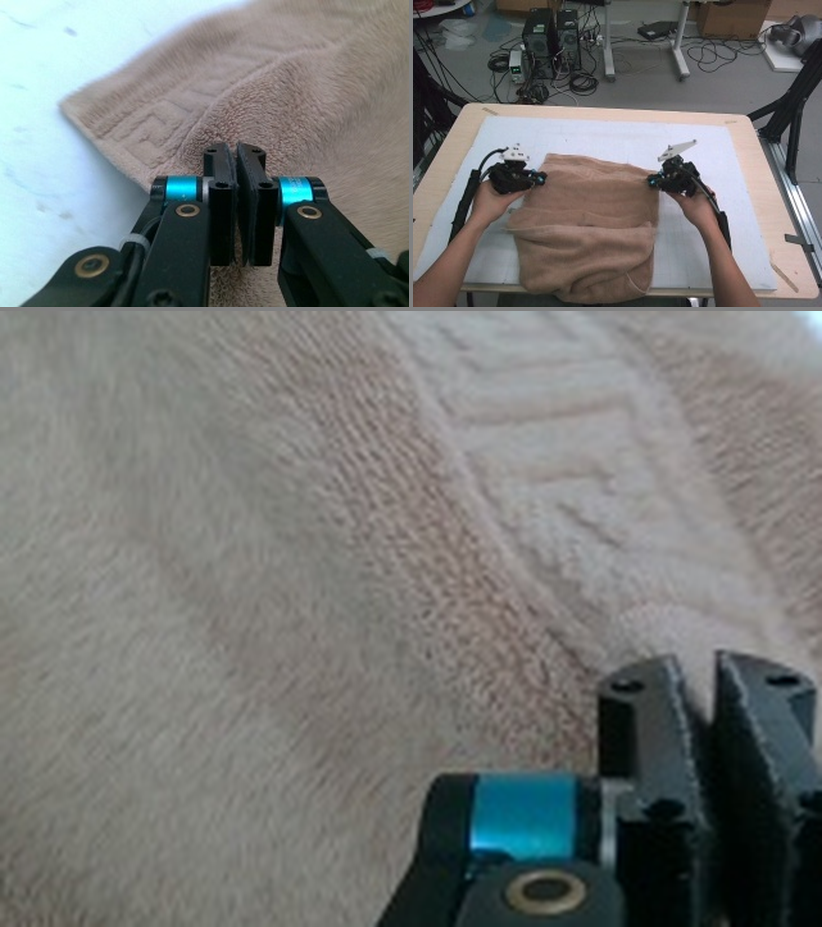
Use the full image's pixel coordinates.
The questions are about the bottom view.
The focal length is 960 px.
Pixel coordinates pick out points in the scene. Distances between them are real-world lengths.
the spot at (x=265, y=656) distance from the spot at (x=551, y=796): 9 cm
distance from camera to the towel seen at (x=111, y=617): 18 cm
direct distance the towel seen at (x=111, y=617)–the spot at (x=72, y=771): 3 cm
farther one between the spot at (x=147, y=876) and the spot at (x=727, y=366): the spot at (x=727, y=366)
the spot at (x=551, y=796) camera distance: 9 cm
